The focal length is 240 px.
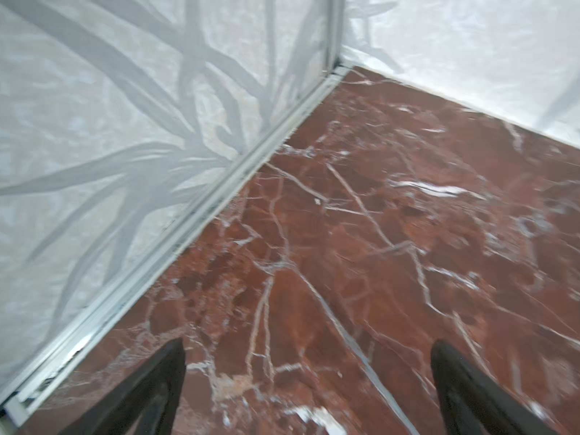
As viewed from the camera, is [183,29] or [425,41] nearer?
[183,29]

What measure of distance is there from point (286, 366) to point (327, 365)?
3.9 cm

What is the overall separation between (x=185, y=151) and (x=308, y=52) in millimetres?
296

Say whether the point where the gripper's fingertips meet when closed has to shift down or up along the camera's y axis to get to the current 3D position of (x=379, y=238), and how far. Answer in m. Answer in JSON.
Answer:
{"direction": "up", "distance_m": 0.027}

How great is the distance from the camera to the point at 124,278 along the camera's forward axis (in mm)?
337

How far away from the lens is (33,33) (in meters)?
0.20

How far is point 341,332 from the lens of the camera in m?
0.24

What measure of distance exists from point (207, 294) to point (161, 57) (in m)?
0.24

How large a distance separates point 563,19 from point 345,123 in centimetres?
30.3

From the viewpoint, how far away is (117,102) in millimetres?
259

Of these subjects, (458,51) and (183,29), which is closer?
(183,29)

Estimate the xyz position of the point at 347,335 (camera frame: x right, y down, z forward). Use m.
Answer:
(0.058, 0.111, 0.240)

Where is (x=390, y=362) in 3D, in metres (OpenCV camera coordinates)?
(0.096, 0.129, 0.226)

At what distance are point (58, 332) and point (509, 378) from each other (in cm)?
48.6

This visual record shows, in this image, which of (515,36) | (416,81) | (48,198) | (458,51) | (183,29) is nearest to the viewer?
(48,198)

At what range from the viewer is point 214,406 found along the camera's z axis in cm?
22.3

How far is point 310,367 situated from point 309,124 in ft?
1.04

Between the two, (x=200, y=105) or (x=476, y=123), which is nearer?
(x=200, y=105)

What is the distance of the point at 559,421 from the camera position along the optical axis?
193 millimetres

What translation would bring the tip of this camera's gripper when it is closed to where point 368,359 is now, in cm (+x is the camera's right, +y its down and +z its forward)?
(6.9, 7.7, 13.5)

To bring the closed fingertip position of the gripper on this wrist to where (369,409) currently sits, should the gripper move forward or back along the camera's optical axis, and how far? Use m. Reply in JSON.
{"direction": "forward", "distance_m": 0.117}

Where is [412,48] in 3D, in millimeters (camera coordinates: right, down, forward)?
(219, -281, 416)

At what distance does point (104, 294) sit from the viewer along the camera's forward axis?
32.9 centimetres

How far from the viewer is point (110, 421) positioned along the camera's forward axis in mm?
66

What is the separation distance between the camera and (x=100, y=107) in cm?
25.1

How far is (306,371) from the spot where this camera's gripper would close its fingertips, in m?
0.16

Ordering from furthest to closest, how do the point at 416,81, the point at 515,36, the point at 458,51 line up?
the point at 416,81
the point at 458,51
the point at 515,36
